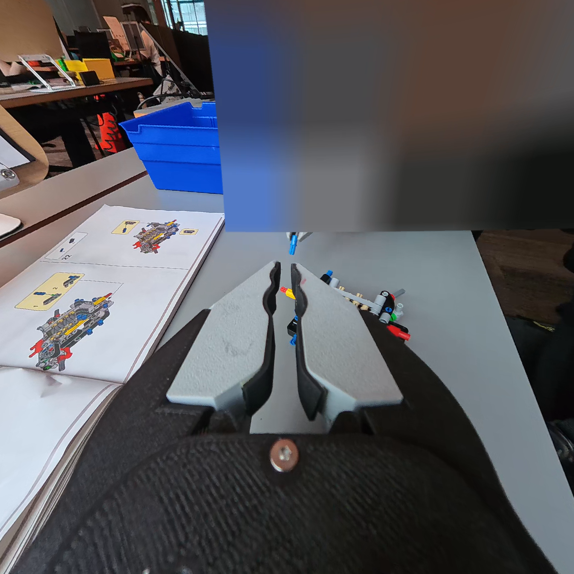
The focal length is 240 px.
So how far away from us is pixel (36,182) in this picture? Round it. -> 33 cm
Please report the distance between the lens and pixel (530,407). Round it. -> 17 cm
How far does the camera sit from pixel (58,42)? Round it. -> 132 cm
